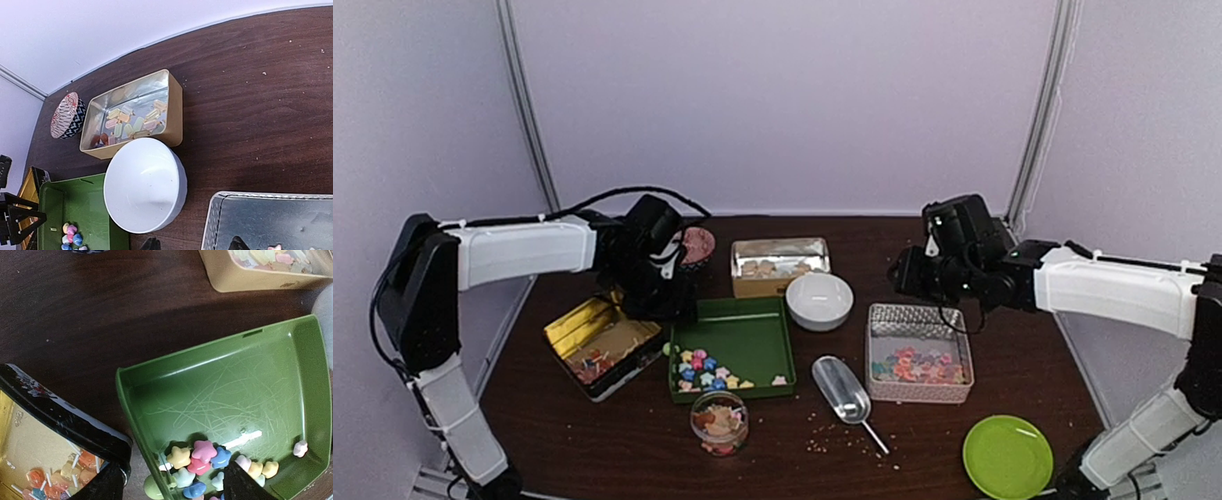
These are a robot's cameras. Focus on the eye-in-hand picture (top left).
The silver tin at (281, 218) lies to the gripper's right.
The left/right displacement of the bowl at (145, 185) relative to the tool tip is 6.8 cm left.
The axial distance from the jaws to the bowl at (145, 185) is 16.7 cm.
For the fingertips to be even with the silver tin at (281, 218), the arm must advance 8.9 cm.
